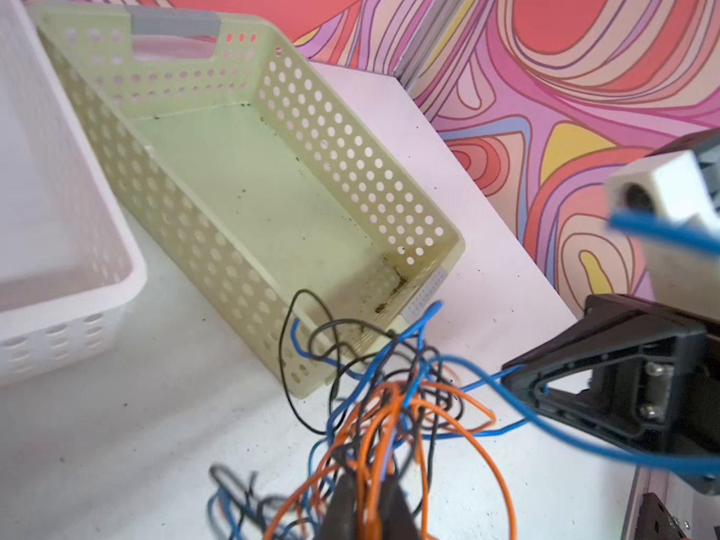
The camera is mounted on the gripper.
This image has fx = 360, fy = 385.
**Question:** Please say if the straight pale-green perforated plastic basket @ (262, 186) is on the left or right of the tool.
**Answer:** Left

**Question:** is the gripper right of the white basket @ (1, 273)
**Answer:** Yes

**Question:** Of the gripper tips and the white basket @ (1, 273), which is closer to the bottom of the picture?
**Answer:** The gripper tips

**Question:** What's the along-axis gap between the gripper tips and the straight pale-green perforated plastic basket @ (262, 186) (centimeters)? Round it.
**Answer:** 30 cm

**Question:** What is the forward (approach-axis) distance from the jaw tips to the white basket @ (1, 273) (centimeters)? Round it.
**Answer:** 13 cm

